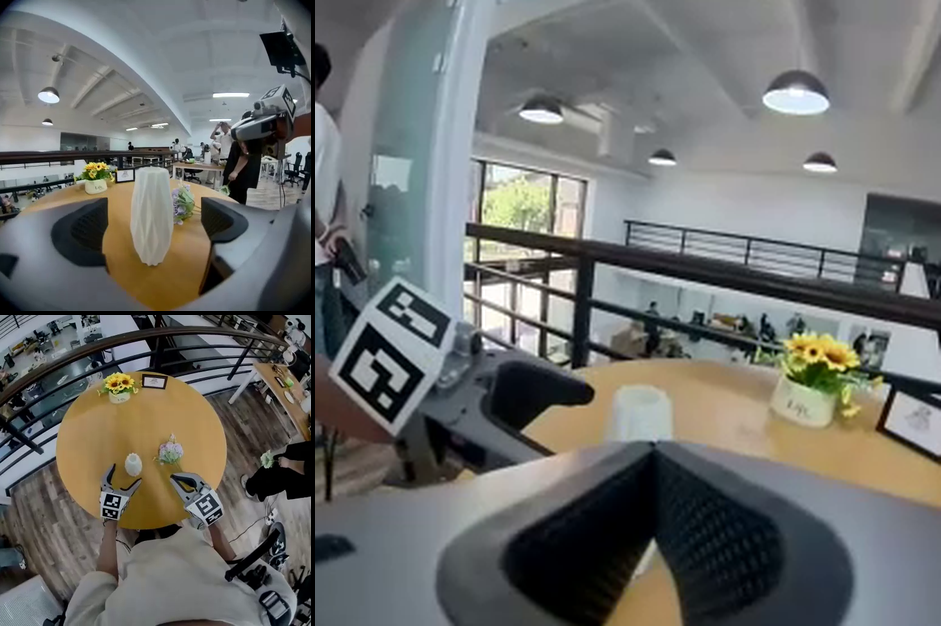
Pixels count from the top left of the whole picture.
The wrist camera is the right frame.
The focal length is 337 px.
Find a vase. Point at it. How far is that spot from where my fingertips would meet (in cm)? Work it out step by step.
Where the fingertips would meet: pixel (634, 438), depth ≈ 10.7 cm
Vase: pixel (642, 413), depth ≈ 24.8 cm
Ahead = object depth − fingertip depth = 24.8 − 10.7 = 14.1 cm
Right of the fingertips ≈ -0.3 cm
Down from the fingertips ≈ 5.0 cm
Total distance = √(ahead² + right² + down²) = √(14.1² + (-0.3)² + 5.0²) = 15.0 cm
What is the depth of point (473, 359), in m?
0.254
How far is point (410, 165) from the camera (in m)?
1.300
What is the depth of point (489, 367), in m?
0.257
